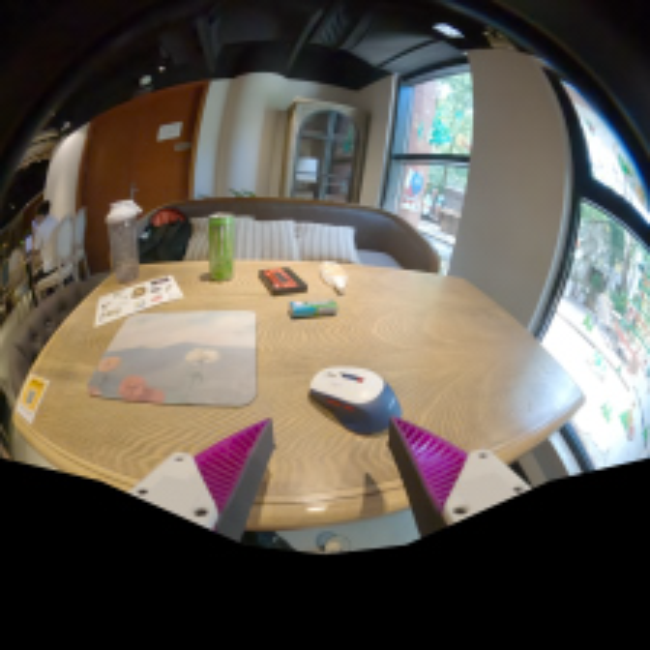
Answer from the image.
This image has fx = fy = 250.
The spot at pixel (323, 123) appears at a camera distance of 205.9 cm.
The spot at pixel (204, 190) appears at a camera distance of 236.5 cm.
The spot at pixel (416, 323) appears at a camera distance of 47.1 cm.
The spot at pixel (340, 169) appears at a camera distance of 243.6 cm.
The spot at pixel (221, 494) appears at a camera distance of 7.3 cm.
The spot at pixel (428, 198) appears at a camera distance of 177.4 cm.
